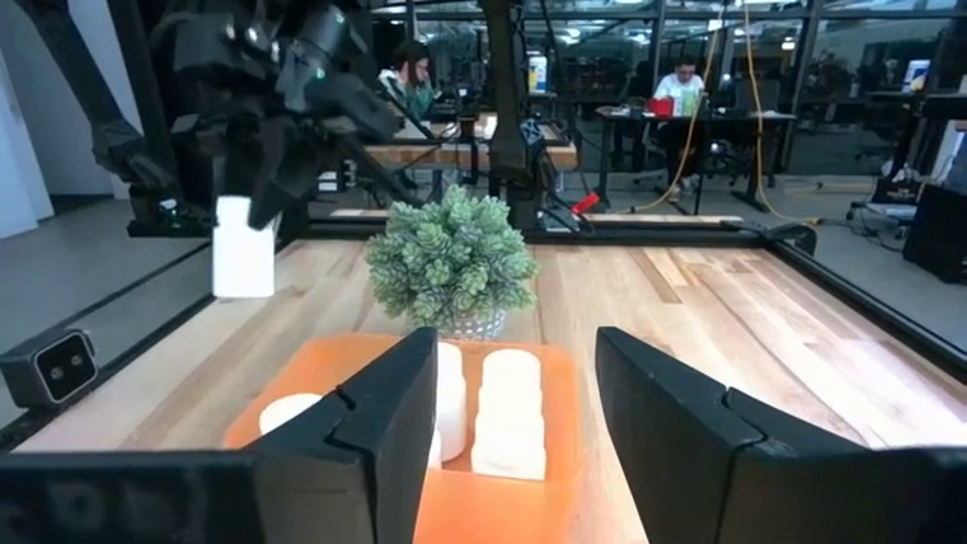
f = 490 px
- distance, fingertips to the bright orange rectangular plastic basket at pixel 478,508: 15.7 cm
